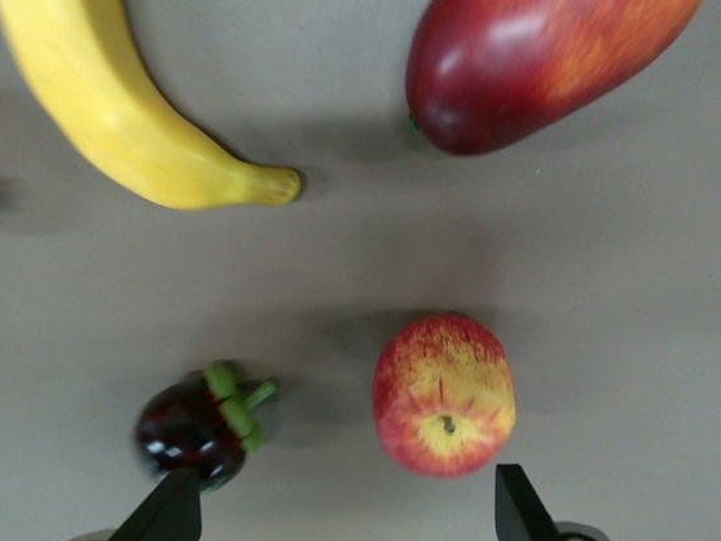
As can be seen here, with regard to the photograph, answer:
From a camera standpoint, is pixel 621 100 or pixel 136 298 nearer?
pixel 621 100

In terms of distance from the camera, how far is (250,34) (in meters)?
0.215

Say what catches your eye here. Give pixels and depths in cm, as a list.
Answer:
- dark mangosteen (197, 427): 25.5 cm
- banana (119, 121): 20.1 cm
- apple (444, 394): 21.3 cm

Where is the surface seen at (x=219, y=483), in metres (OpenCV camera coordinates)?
(-0.074, 0.112, 0.263)

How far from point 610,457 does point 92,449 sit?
1.092 feet

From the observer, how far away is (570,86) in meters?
0.164

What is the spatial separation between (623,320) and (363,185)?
6.20 inches

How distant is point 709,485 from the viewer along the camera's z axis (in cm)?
31.4

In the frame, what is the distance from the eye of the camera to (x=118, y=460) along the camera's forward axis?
32.9 cm

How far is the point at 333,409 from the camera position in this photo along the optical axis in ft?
0.988

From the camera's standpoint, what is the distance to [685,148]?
0.732ft

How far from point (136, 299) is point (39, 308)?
0.184 ft

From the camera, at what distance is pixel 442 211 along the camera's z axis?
243mm

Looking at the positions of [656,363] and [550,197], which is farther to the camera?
[656,363]

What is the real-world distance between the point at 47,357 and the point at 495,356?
0.253 m

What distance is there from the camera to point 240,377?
294mm

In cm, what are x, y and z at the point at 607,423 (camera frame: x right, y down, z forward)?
(15.1, 9.4, 29.5)

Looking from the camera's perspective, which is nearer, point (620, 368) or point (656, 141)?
point (656, 141)
